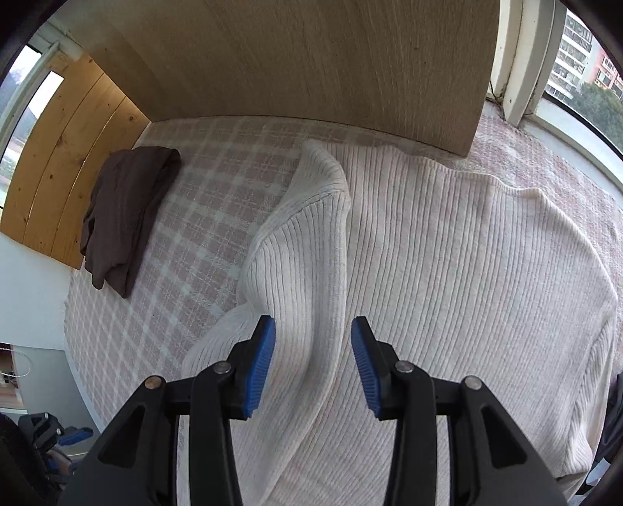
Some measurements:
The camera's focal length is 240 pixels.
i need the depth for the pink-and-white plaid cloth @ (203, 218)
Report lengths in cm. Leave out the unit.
23.8
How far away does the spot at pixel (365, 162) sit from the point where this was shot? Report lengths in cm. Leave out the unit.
19.0
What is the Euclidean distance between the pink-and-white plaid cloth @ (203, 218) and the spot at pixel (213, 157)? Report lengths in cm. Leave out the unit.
8.3
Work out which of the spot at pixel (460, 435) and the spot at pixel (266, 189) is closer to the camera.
spot at pixel (460, 435)
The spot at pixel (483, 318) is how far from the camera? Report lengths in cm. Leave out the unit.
13.8
